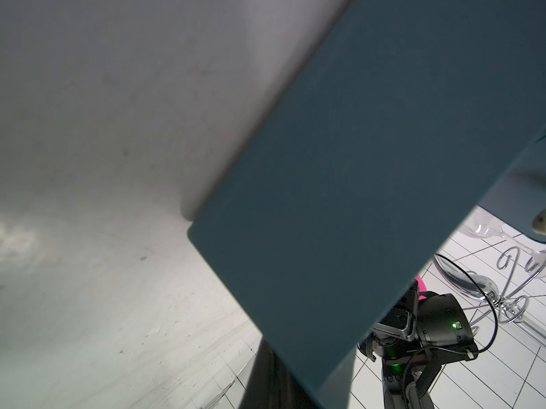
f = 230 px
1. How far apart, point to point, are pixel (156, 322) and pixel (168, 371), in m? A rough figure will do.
approximately 0.09 m
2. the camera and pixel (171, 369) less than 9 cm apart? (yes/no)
no
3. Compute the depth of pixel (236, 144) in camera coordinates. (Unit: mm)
approximately 78 mm
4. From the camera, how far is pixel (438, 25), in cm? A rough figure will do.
approximately 6 cm
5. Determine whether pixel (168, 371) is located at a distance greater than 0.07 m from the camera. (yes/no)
yes
